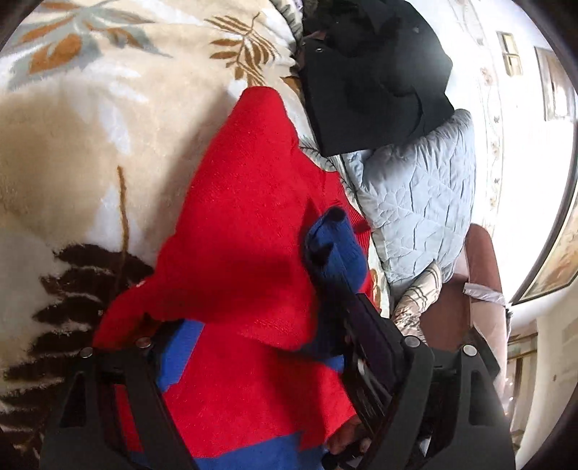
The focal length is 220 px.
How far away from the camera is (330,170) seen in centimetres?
32.1

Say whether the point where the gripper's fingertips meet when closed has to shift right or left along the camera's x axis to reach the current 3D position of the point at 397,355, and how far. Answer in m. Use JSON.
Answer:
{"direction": "right", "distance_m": 0.044}

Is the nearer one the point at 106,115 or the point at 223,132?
the point at 106,115

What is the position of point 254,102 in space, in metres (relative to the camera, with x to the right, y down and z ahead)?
(-0.015, -0.088, 0.127)

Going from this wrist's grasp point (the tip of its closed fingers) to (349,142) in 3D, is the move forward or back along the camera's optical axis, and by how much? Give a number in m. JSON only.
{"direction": "forward", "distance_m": 0.165}

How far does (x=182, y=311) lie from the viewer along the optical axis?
0.09 m

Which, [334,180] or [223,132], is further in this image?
[334,180]

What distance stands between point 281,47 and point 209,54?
0.18 meters

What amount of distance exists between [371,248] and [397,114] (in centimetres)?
29.9

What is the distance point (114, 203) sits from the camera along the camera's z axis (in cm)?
8.1

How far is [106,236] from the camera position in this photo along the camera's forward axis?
0.08 meters

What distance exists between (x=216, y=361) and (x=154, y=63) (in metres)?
0.18

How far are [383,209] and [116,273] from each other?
0.43 m

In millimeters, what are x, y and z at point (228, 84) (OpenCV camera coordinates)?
(-42, -131, 156)

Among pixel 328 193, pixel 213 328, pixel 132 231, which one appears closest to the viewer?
pixel 132 231

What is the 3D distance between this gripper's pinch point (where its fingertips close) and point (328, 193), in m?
0.17

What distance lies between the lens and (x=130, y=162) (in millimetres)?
87

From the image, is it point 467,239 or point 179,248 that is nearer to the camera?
point 179,248

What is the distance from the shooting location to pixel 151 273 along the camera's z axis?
0.10m

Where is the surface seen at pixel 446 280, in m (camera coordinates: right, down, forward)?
(0.687, 0.178, 0.703)

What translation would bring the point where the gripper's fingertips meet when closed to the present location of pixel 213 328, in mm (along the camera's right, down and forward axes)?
(-36, 17, -17)

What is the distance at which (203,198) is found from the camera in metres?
0.10

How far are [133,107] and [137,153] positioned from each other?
0.086 ft

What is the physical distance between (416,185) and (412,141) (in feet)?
0.28

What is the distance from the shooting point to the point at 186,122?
0.392 ft

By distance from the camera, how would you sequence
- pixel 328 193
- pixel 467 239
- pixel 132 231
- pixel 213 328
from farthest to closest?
pixel 467 239 → pixel 328 193 → pixel 213 328 → pixel 132 231

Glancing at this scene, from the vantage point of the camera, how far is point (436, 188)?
1.268 feet
